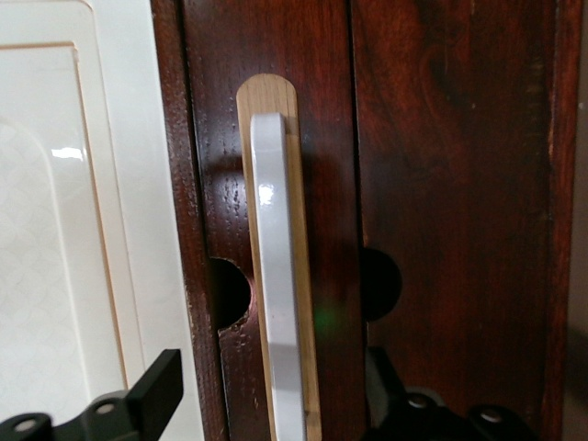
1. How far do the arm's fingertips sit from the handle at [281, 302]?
Around 1.9 centimeters to the handle at [281, 302].
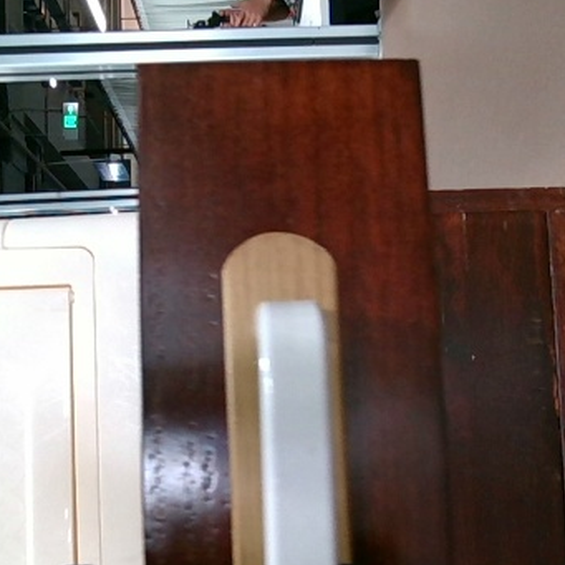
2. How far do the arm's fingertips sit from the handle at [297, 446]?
Around 5.4 centimeters to the handle at [297, 446].
